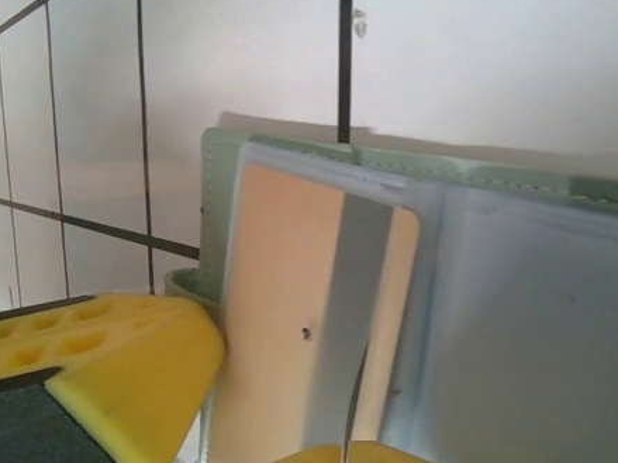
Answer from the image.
From the camera's point of view, is the point at (504, 111) more than 5 cm away?
Yes.
Say the depth of the point at (575, 16). Report lengths in centimeters.
Roughly 7.9 cm.
What's the distance from my viewpoint to the point at (52, 391)? Report lengths in centimeters.
Roughly 10.9 cm.
